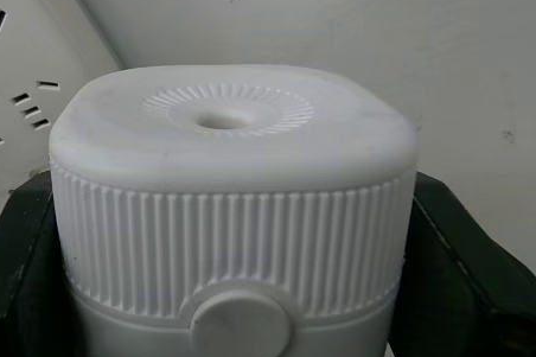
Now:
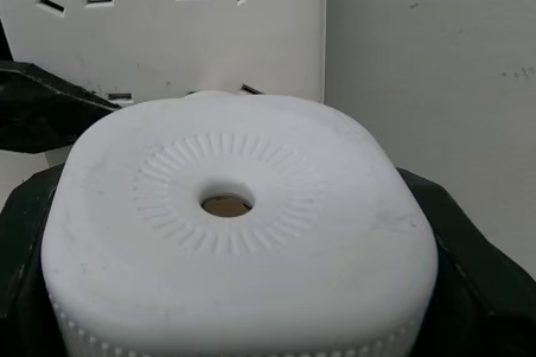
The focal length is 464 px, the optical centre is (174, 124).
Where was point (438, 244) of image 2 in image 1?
on the gripper
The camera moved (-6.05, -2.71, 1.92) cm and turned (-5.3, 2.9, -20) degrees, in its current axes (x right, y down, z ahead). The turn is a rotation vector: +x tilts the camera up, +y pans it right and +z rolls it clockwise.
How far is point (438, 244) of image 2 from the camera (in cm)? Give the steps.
Match in image 1: it moves with the camera, so can't triangulate
Depth by eye ≈ 6.6 cm
